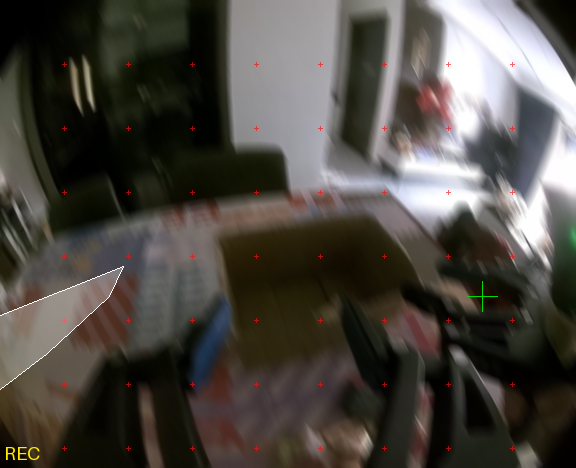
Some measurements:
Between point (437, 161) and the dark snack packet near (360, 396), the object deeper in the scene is point (437, 161).
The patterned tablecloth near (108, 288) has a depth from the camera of 37.1 cm.
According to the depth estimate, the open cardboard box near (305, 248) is 33.6 cm from the camera.
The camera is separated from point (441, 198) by 207.4 cm.
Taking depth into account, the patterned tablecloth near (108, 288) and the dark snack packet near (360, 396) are 53.2 cm apart.
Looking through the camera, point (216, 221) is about 53.4 cm away.
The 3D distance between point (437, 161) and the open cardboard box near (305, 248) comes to 262.2 cm.
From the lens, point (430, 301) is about 12.7 cm away.
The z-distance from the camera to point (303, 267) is 37.0 cm.
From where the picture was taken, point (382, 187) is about 215.0 cm away.
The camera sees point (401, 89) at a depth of 170.0 cm.
